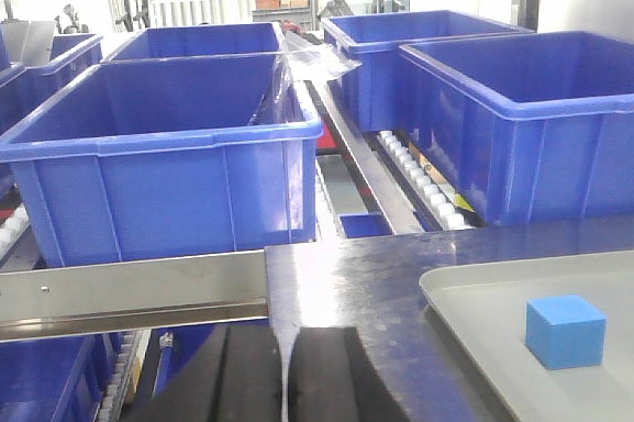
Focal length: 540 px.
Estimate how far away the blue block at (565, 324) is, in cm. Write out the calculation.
Physical size ~ 4.9 cm
Opposite edges: (565, 296), (565, 368)
Size in pixels = 368 - 296 = 72 px
Depth = focal length * physical size / size in pixels = 540 * 4.9 / 72 = 36.8 cm
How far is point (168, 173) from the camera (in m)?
0.59
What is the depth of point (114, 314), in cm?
67.3
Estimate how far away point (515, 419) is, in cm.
30.3
